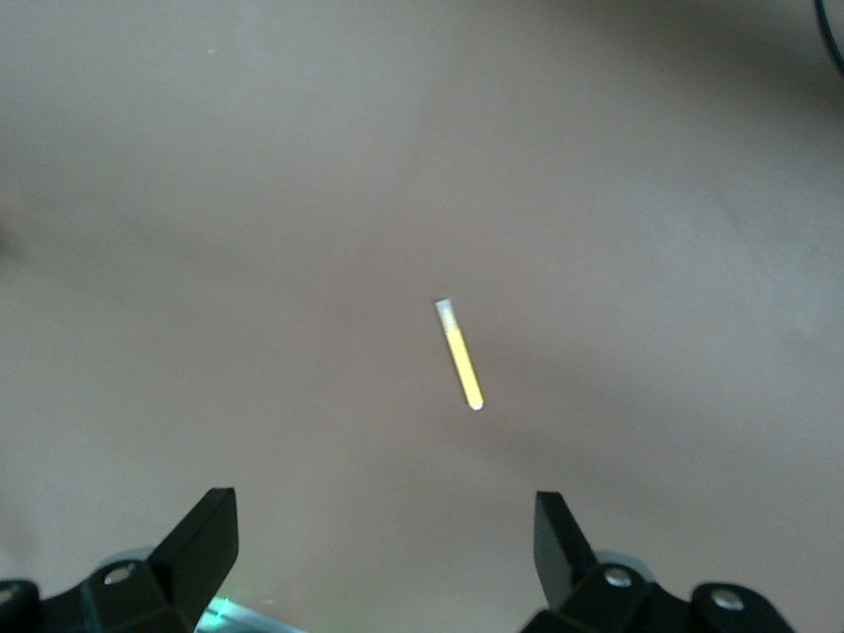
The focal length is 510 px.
Q: I need the approach-axis distance from the fingertips to the yellow pen located at (443,306). A rough figure will do.
A: 0.40 m along the approach axis.
Q: Sideways adjustment for the yellow pen located at (443,306)? A rough figure will do.
A: 0.03 m right or so.
Q: How far is the yellow pen located at (443,306) displaced vertically from the end effector's aim, in the end effector frame? A rough figure will do.
A: Approximately 0.03 m up.
